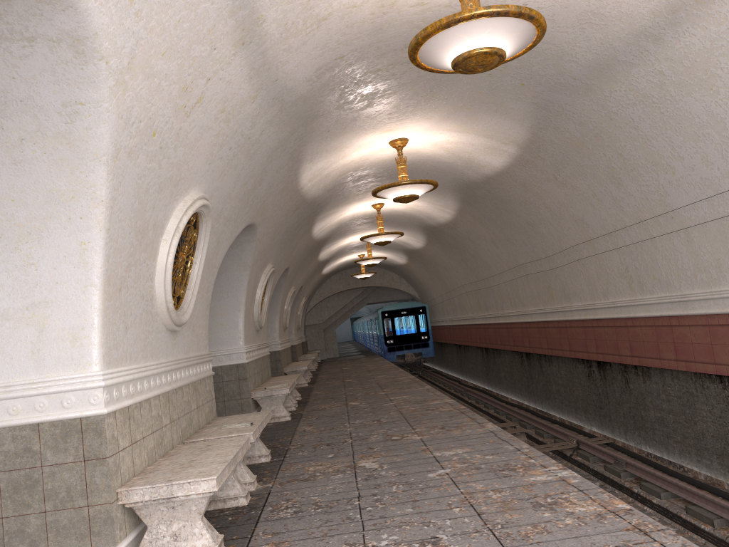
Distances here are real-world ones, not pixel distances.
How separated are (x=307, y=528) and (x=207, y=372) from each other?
299cm

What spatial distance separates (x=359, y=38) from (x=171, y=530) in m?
4.28

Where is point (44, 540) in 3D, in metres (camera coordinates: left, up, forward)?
(1.89, -1.58, 3.73)

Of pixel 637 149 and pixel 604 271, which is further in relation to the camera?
pixel 604 271

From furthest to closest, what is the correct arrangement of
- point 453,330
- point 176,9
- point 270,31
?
point 453,330 → point 270,31 → point 176,9

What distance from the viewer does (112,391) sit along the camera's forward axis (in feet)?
13.1

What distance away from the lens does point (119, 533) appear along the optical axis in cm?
382

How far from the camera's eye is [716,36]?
5009 millimetres

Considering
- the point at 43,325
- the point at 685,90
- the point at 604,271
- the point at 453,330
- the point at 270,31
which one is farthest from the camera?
the point at 453,330

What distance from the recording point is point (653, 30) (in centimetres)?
535

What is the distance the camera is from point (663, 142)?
6584 millimetres

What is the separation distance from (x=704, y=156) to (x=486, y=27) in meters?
3.21

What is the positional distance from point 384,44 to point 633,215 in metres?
4.04

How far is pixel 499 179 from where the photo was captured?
10.6 metres

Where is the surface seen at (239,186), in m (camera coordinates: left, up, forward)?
(1.34, 0.93, 6.77)

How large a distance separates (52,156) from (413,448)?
4.46 meters

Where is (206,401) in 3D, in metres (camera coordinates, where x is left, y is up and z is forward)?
(1.66, -1.34, 6.62)

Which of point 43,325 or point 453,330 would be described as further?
point 453,330

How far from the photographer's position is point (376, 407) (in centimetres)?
1015

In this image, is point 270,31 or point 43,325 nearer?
point 43,325

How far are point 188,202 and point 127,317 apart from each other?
1.23 m

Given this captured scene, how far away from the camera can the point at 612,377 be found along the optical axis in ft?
32.7

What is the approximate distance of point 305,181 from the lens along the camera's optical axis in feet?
31.0
